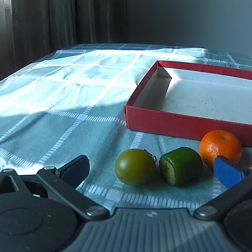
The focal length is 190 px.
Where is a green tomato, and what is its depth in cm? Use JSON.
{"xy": [135, 170], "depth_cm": 15.0}
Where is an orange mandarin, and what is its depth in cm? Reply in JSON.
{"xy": [220, 148], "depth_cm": 16.8}
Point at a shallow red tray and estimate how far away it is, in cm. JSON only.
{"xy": [220, 125], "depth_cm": 19.7}
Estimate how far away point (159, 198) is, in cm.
14.9
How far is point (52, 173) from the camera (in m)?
0.09
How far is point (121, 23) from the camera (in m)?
1.25
